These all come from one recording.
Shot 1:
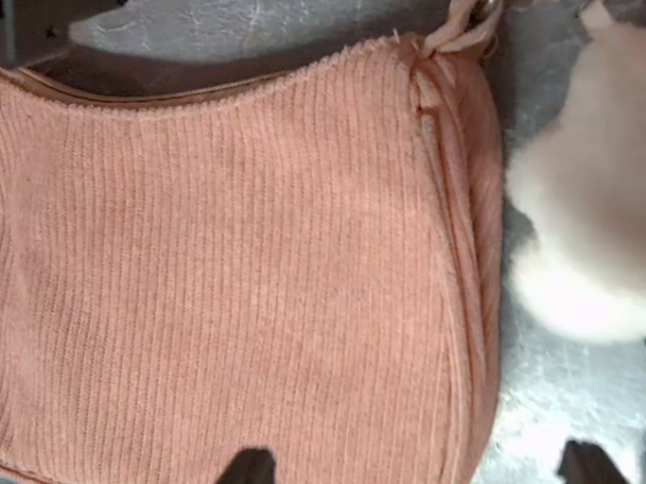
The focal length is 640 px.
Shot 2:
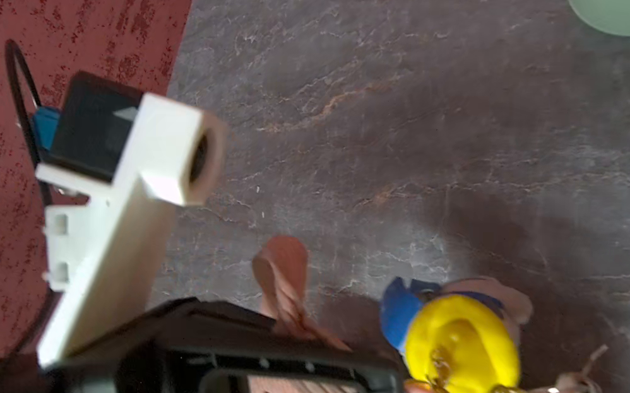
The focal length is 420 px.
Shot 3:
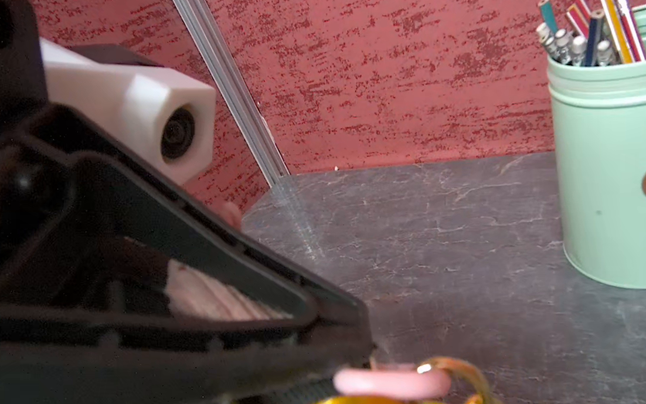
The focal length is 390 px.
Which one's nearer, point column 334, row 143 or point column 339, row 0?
The closer one is point column 339, row 0.
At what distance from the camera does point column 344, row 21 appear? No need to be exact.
57 centimeters.
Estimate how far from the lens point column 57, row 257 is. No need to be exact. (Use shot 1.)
I'd estimate 24 centimeters.
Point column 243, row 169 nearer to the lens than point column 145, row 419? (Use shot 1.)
yes
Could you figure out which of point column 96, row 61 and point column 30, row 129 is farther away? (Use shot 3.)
I'd go with point column 96, row 61.
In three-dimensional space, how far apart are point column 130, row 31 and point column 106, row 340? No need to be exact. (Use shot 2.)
Around 60 centimeters.
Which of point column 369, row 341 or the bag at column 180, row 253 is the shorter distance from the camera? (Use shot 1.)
That would be point column 369, row 341.
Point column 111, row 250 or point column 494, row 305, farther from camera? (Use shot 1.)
It would be point column 111, row 250.
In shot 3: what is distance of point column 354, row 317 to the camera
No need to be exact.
8 centimeters.
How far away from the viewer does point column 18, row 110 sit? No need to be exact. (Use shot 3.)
About 9 centimeters from the camera.
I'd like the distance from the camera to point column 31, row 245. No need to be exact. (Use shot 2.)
About 60 centimeters from the camera.
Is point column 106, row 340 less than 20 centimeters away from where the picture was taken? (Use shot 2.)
yes
